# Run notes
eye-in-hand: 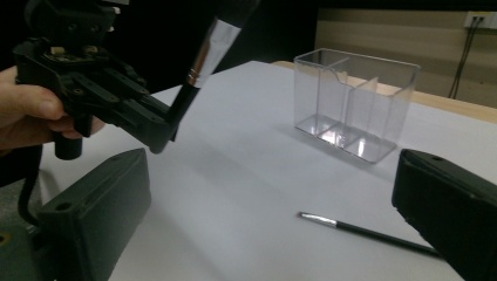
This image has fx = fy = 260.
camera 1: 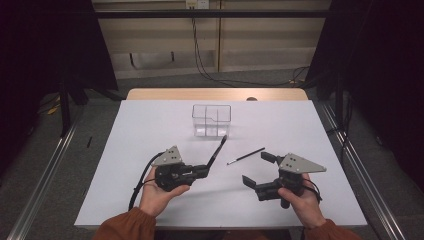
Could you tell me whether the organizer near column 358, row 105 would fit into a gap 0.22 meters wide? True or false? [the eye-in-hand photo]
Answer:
true
